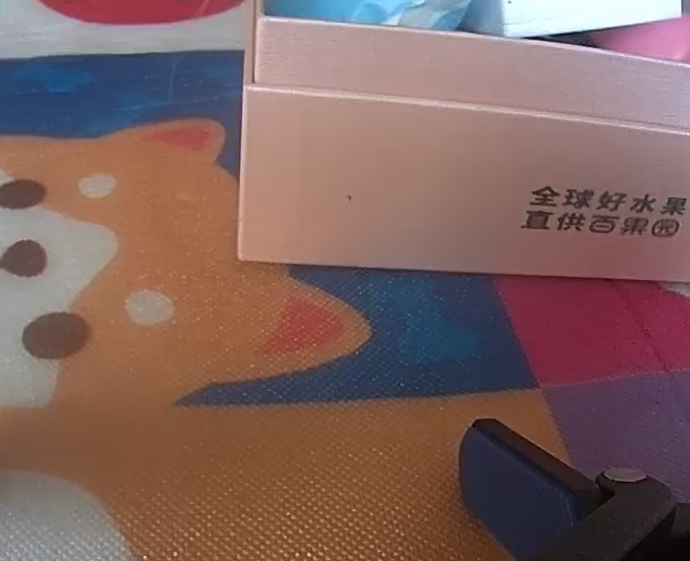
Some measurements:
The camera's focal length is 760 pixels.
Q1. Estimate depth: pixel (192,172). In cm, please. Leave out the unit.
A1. 23.6

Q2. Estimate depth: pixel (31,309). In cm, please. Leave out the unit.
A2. 18.1

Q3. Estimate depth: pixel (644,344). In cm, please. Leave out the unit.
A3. 19.6

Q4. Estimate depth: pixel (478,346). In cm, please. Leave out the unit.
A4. 18.9

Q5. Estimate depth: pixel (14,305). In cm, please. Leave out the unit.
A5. 18.1

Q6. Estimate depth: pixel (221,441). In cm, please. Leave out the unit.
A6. 15.8

